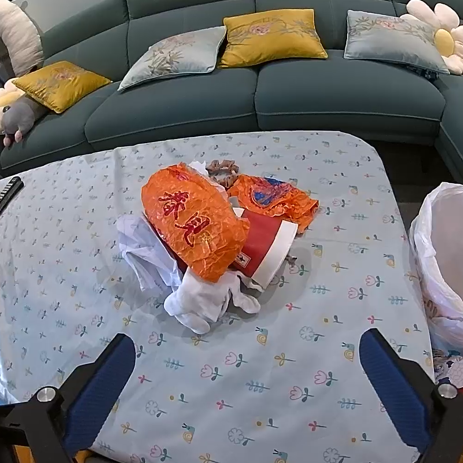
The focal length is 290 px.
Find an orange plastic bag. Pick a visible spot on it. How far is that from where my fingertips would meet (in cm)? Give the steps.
Where the fingertips would meet: at (244, 325), depth ≈ 13.1 cm
Orange plastic bag: at (189, 214), depth ≈ 29.9 cm
Ahead = object depth − fingertip depth = 29.9 − 13.1 = 16.8 cm
Right of the fingertips ≈ -6.0 cm
Down from the fingertips ≈ -7.4 cm
Distance = √(ahead² + right² + down²) = √(16.8² + (-6.0)² + (-7.4)²) = 19.3 cm
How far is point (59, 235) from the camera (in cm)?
46.2
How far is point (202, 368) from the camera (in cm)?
29.2
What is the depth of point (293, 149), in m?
0.506
